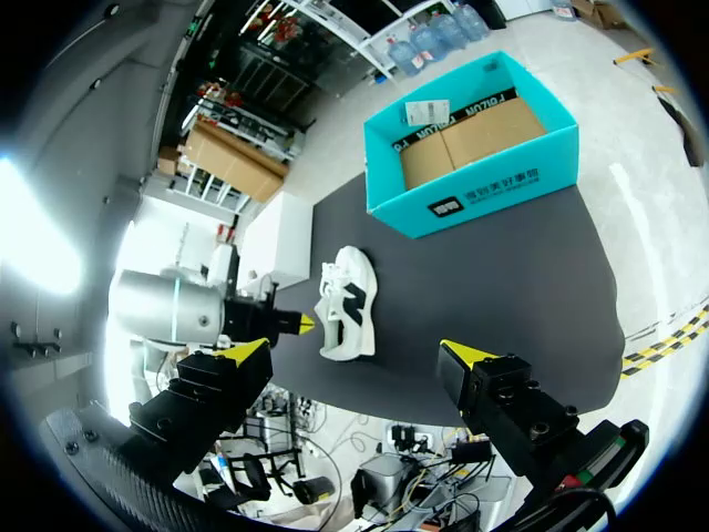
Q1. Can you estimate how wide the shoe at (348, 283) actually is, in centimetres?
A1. Around 12.5 centimeters.

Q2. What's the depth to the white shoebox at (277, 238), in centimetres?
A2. Around 73.4 centimeters.

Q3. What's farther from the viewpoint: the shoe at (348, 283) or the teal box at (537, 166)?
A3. The shoe.

